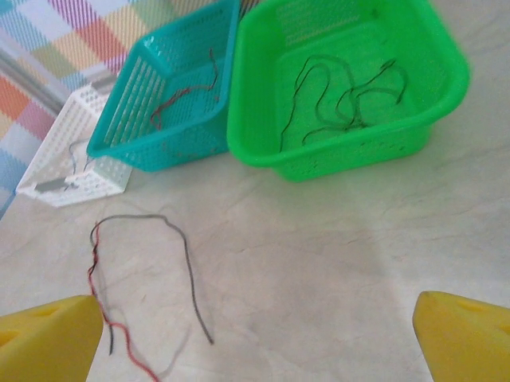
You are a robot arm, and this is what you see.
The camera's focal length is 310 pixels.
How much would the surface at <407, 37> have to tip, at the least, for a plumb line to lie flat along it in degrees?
10
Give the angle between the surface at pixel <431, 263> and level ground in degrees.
0
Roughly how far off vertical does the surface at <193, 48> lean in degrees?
9
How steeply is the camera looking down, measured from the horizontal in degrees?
49
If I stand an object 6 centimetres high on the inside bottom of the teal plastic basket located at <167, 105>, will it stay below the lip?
Yes
